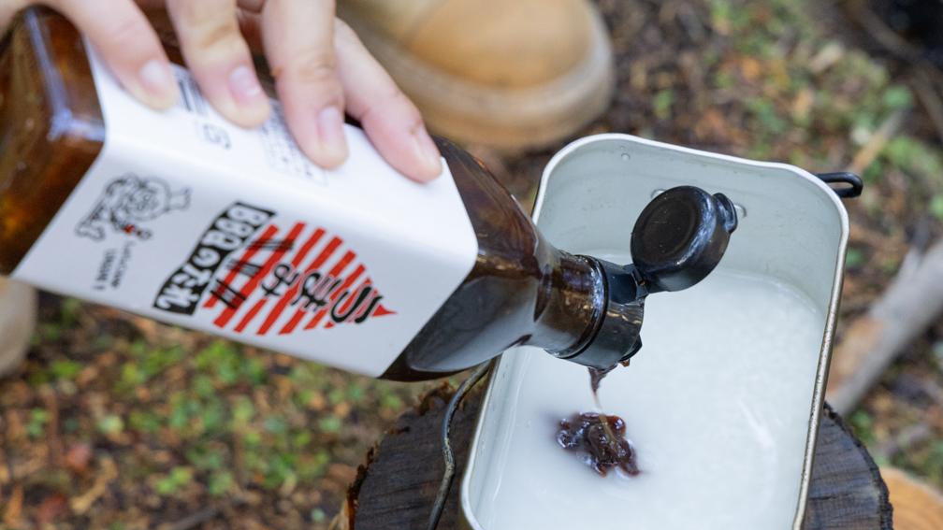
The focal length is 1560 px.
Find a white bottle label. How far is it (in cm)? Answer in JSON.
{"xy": [254, 236], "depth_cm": 43.6}
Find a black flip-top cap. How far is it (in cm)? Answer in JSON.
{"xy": [680, 237], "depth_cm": 51.0}
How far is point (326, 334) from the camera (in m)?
0.47
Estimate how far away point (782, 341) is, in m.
0.60
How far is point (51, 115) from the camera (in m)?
0.40
